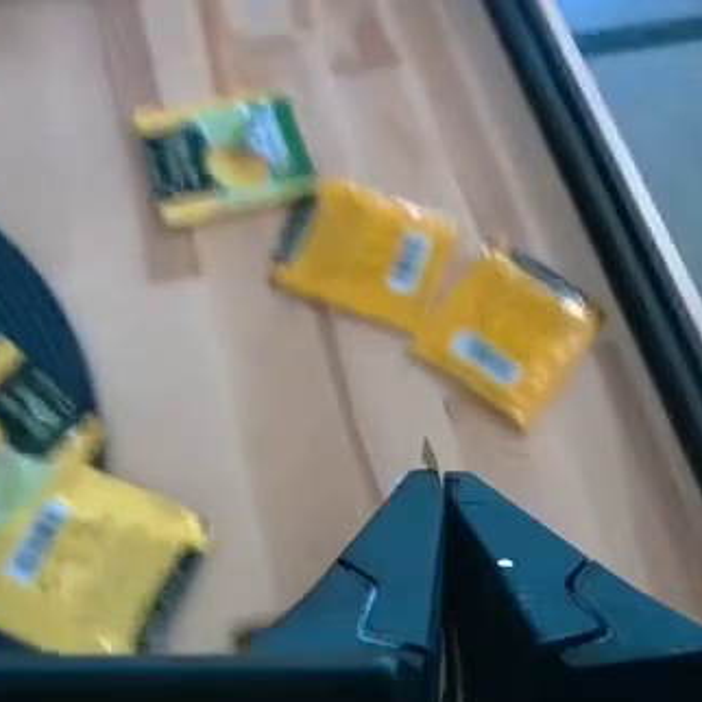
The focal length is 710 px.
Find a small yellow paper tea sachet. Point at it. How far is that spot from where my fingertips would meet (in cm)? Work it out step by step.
Where the fingertips would meet: pixel (453, 508), depth ≈ 10.9 cm
Small yellow paper tea sachet: pixel (68, 578), depth ≈ 26.1 cm
Forward = object depth - fingertip depth = 26.1 - 10.9 = 15.2 cm
Right of the fingertips ≈ -12.8 cm
Down from the fingertips ≈ 5.2 cm
Straight-line distance = √(forward² + right² + down²) = √(15.2² + (-12.8)² + 5.2²) = 20.5 cm
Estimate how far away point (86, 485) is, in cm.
27.5
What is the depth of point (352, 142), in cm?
35.6
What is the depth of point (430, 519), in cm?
8.5
